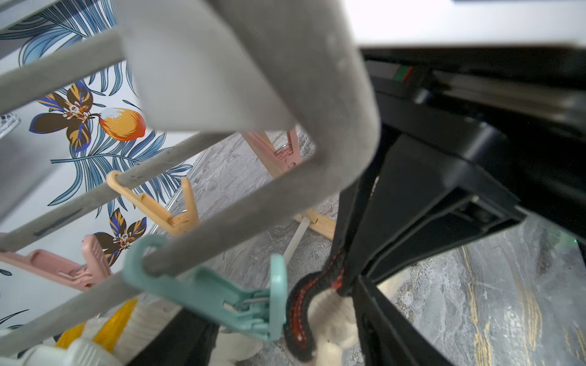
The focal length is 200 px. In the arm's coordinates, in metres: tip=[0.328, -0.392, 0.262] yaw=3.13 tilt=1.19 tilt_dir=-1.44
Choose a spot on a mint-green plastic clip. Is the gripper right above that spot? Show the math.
Mint-green plastic clip: at (202, 299)
Where the gripper would land: (289, 288)
Error right in the picture ≈ -0.020 m
Error up in the picture ≈ -0.009 m
Picture right, in the arm's axes = (cos(yaw), sin(yaw)) = (cos(3.13), sin(3.13)) = (-1.000, 0.012)
Picture up, in the arm's axes = (-sin(yaw), cos(yaw)) = (-0.012, -1.000)
Move = error right × picture right + error up × picture up = -0.020 × (-1.000, 0.012) + (-0.009) × (-0.012, -1.000) = (0.020, 0.009) m
Target = tip + move = (0.328, -0.392) + (0.020, 0.009) = (0.348, -0.383) m
Length of the move = √(0.020² + 0.009²) = 0.022 m
Lined up (within 0.02 m)? 0.022 ≥ 0.02, so no
